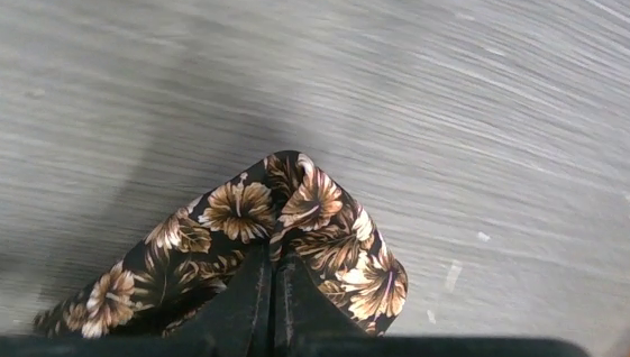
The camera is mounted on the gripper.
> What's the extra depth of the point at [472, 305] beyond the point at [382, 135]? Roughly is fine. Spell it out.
Six centimetres
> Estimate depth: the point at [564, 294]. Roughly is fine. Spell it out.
Twenty-eight centimetres
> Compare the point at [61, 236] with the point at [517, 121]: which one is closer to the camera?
The point at [61, 236]
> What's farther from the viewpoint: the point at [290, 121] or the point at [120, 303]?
The point at [290, 121]
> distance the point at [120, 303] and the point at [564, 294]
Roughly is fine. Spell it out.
Twenty-four centimetres
